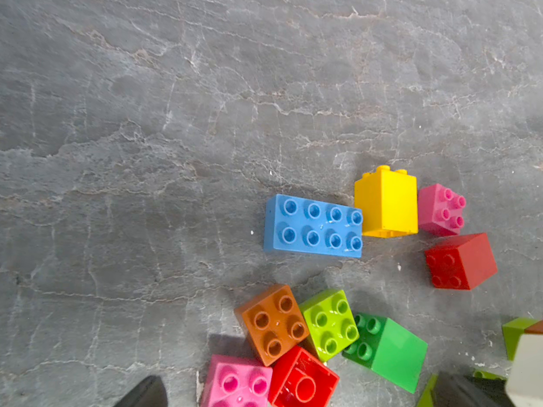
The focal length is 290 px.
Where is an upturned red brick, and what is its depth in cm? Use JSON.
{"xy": [302, 388], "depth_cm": 17.0}
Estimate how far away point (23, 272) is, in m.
0.138
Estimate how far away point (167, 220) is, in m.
0.167
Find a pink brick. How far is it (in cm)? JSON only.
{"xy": [235, 395], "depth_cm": 15.2}
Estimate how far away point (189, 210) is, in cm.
17.2
